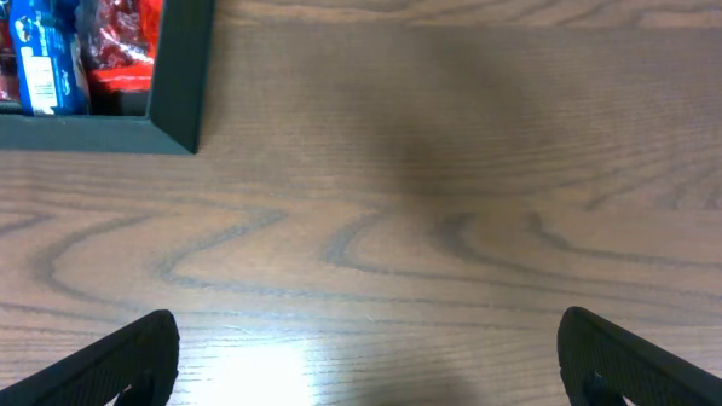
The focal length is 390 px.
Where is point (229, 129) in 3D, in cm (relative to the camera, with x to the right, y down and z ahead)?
(-11.5, -6.4, 34.1)

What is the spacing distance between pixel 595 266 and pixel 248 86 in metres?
0.34

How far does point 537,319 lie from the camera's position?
1.048 feet

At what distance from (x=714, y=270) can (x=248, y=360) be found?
39.4 cm

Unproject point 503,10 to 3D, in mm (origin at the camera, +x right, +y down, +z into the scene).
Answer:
(137, -185, 371)

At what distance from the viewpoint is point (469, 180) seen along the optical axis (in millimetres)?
339

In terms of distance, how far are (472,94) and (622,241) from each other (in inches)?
7.10

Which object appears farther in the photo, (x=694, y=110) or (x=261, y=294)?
(x=694, y=110)

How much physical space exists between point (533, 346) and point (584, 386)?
26.1 cm

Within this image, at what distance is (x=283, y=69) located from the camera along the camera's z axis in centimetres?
35.3

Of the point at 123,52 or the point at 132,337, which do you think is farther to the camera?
the point at 123,52

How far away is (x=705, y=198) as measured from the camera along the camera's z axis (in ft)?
1.12

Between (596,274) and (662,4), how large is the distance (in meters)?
0.28

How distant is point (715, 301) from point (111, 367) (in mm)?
429

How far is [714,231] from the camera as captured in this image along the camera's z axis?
0.34m

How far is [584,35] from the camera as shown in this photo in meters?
0.37

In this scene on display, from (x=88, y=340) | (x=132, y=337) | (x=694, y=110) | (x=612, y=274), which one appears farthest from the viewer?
(x=694, y=110)

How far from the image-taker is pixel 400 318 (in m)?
0.32

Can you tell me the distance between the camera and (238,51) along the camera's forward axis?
0.35 m

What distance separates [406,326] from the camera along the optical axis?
315mm

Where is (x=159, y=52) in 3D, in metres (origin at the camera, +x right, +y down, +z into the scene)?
(-0.135, -0.101, 0.260)

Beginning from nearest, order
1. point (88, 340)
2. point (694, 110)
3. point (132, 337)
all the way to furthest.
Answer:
1. point (132, 337)
2. point (88, 340)
3. point (694, 110)

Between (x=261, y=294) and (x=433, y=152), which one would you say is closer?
(x=261, y=294)
